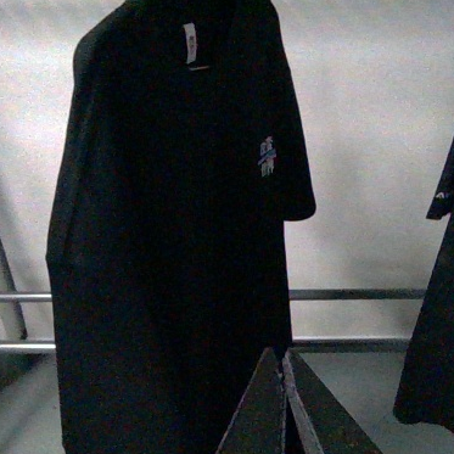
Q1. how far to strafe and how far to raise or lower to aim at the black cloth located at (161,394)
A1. 5.7 cm to the left and 19.6 cm down.

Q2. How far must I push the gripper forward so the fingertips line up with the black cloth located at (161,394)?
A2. 17.6 cm.

